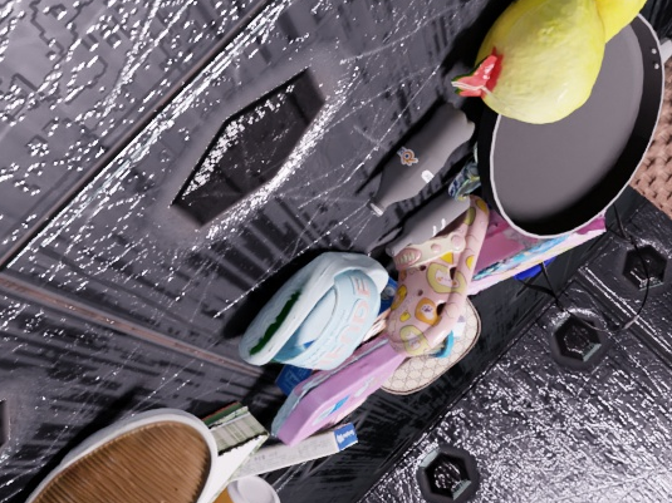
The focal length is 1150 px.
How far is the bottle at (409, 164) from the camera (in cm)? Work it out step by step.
Opposite edges: (465, 113), (371, 208)
Physical span across the line of sight ≈ 11.0 cm
Apparent span = √((465 − 371)² + (208 − 113)²) = 134 px
Depth = focal length × physical span ÷ apparent span = 1150 × 11.0 ÷ 134 = 94.4 cm
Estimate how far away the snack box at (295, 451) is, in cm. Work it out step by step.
Opposite edges: (234, 473), (357, 437)
Physical span across the line of sight ≈ 14.7 cm
Apparent span = √((357 − 234)² + (473 − 437)²) = 128 px
Depth = focal length × physical span ÷ apparent span = 1150 × 14.7 ÷ 128 = 132.1 cm
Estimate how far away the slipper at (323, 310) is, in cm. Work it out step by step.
Opposite edges: (254, 365), (366, 254)
Physical span across the line of sight ≈ 14.2 cm
Apparent span = √((366 − 254)² + (365 − 254)²) = 158 px
Depth = focal length × physical span ÷ apparent span = 1150 × 14.2 ÷ 158 = 103.4 cm
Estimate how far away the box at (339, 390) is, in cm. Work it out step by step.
Opposite edges: (270, 432), (403, 351)
Physical span across the line of sight ≈ 16.8 cm
Apparent span = √((403 − 270)² + (432 − 351)²) = 156 px
Depth = focal length × physical span ÷ apparent span = 1150 × 16.8 ÷ 156 = 123.8 cm
